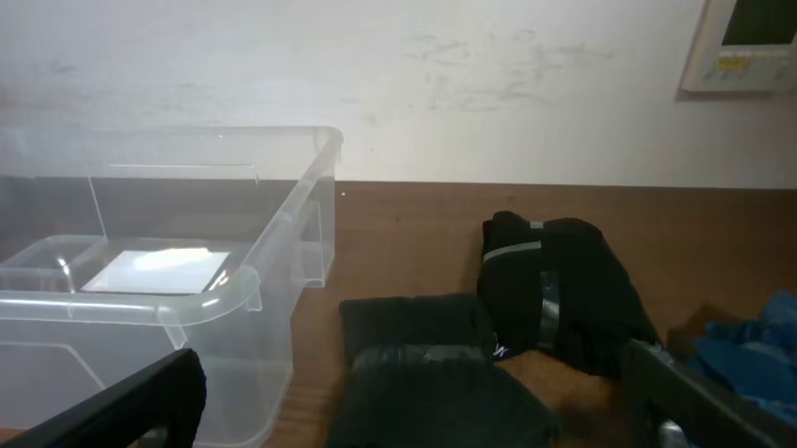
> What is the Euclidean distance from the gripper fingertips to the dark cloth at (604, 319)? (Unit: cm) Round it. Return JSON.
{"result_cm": 25}
